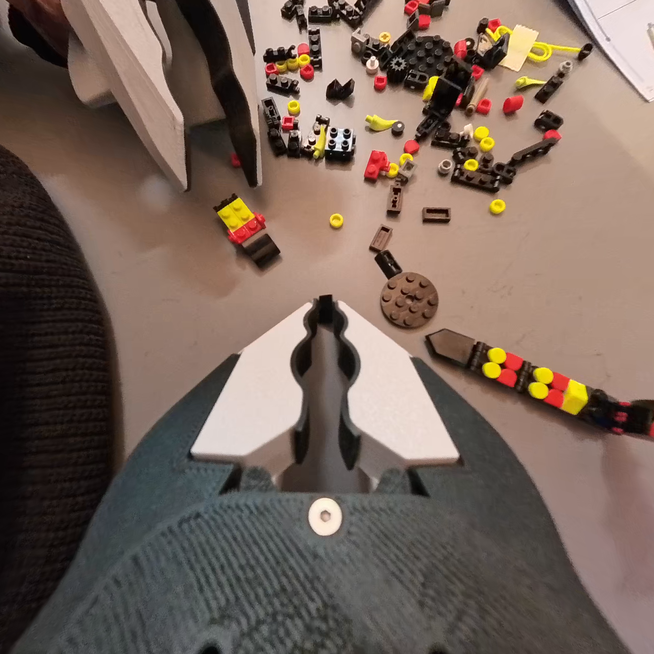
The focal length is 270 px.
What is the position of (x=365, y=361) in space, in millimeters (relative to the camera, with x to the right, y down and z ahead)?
(13, 12, 92)

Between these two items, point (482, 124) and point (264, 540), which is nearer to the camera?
point (264, 540)

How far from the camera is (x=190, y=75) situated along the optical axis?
5.82 inches

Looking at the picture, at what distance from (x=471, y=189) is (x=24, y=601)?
29.0 centimetres

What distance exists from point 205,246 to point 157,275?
0.110 feet

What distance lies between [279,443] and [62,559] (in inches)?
5.30

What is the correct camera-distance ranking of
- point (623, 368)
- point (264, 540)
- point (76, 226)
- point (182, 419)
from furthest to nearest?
1. point (76, 226)
2. point (623, 368)
3. point (182, 419)
4. point (264, 540)

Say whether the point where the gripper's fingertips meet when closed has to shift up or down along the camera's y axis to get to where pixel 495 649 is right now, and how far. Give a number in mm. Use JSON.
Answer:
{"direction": "down", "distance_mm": 58}

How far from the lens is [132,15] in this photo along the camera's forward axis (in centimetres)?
10.0

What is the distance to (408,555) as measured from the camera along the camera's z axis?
0.045 metres

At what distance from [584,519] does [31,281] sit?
0.958 feet

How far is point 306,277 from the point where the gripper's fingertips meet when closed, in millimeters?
21

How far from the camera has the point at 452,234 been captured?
0.163 metres

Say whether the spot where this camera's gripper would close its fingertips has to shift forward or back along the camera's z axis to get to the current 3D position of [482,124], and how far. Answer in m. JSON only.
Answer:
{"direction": "forward", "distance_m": 0.021}

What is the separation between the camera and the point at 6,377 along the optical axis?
4.74 inches

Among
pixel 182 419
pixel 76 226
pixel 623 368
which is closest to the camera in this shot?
pixel 182 419

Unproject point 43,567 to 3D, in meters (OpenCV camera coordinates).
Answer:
(-0.118, 0.100, 0.114)

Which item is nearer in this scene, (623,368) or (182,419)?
(182,419)

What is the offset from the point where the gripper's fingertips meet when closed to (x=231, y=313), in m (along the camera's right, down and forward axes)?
(-0.056, 0.007, 0.007)

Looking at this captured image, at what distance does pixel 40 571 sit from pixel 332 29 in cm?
33.8

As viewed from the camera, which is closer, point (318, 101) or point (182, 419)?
point (182, 419)

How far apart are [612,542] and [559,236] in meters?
0.159

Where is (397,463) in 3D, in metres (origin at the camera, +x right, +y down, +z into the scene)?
(0.016, 0.032, 0.064)

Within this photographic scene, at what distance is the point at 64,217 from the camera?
0.567ft

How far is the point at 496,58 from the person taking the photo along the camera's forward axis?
17.4 centimetres

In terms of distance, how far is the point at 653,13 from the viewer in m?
0.180

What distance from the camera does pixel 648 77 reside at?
17.4cm
